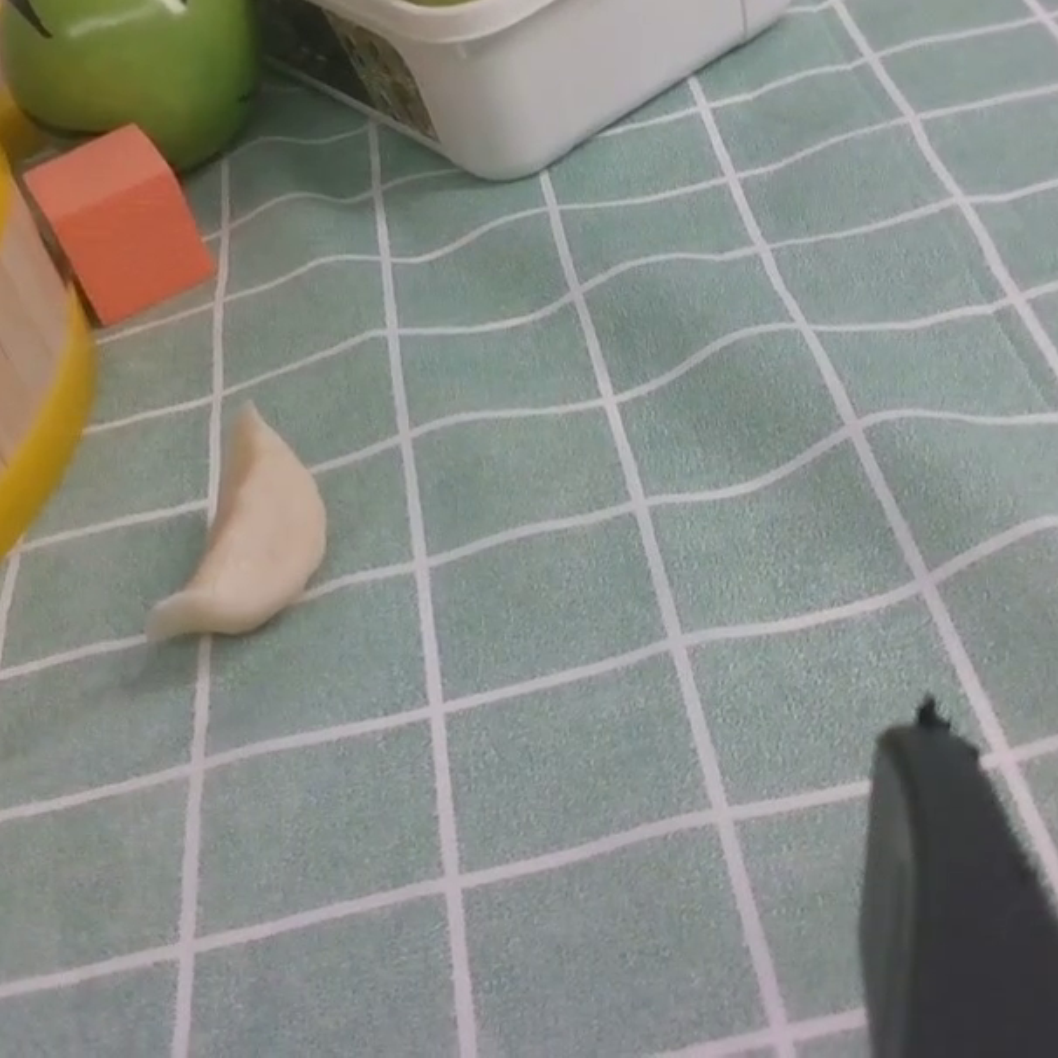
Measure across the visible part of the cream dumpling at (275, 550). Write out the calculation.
Real size: about 2.4 cm
Opposite edges: (210, 525), (320, 568)
Apparent size = sqrt((320 - 210)^2 + (568 - 525)^2) = 118 px
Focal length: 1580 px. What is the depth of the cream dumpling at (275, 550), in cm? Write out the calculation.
Depth = focal length * real size / apparent size = 1580 * 2.4 / 118 = 32.1 cm
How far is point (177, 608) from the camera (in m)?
0.312
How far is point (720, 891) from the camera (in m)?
0.258
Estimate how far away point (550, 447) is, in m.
0.350
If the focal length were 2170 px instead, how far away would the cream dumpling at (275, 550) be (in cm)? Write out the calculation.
Depth = focal length * real size / apparent size = 2170 * 2.4 / 118 = 44.1 cm
